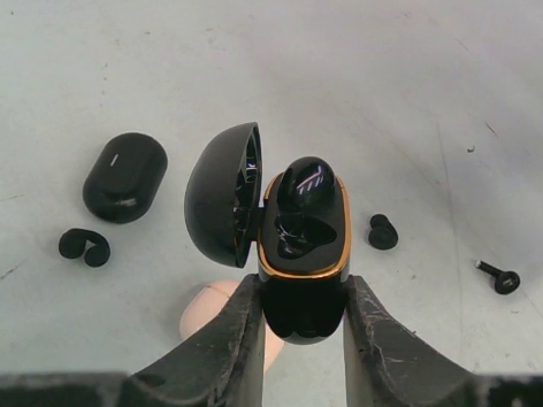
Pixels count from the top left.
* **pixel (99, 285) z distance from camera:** 278 mm
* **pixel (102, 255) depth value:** 284 mm
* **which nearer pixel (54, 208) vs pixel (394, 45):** pixel (54, 208)
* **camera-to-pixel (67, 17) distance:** 421 mm
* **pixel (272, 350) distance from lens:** 267 mm
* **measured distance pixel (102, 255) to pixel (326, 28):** 335 mm
